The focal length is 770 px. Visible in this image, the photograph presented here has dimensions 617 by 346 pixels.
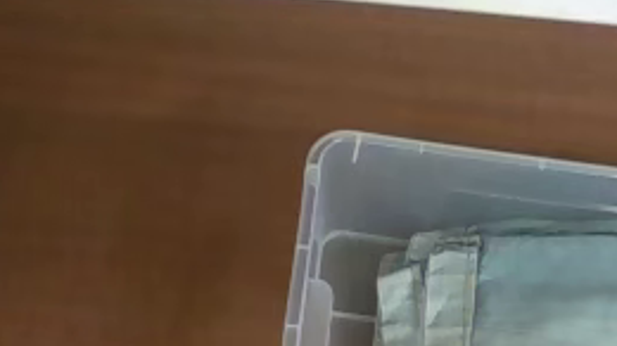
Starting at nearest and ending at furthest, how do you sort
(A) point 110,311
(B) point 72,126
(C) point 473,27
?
(A) point 110,311, (B) point 72,126, (C) point 473,27

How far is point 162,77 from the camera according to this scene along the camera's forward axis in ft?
2.29

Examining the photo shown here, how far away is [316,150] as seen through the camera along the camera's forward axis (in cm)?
52.2

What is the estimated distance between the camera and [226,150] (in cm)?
66.5

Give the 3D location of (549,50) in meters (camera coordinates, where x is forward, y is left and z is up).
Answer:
(0.731, -0.228, 0.116)

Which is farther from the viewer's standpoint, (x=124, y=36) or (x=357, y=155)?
(x=124, y=36)

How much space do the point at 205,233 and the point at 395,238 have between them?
153 mm

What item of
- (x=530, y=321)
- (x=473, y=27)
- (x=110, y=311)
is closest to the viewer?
(x=530, y=321)

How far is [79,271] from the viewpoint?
0.61 m

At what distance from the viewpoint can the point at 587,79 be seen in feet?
2.35

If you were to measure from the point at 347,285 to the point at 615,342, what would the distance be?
0.655ft

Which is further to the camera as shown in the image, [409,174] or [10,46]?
[10,46]

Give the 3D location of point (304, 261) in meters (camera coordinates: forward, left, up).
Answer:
(0.486, 0.003, -0.055)

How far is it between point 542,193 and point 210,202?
0.27 metres

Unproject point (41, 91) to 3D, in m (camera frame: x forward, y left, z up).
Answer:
(0.685, 0.240, 0.074)

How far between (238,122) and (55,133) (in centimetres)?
15.9

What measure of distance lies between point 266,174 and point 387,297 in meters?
0.16

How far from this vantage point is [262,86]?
698 mm

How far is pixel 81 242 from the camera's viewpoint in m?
0.62

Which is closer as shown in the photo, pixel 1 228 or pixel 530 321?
pixel 530 321

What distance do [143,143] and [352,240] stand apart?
199mm

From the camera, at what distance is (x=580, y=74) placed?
718 millimetres

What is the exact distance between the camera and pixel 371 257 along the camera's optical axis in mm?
619
